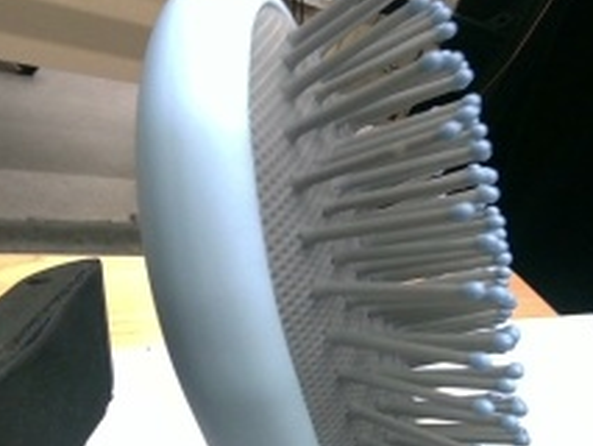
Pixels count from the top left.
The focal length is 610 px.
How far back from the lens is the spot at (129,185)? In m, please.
1.59
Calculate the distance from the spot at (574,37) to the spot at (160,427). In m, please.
1.28
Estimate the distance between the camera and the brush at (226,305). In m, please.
0.06
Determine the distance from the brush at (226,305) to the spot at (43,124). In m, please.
1.79
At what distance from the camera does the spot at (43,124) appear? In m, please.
1.69
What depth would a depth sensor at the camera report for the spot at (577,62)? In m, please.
1.29
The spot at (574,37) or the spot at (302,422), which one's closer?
spot at (302,422)
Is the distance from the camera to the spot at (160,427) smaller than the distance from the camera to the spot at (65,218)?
yes
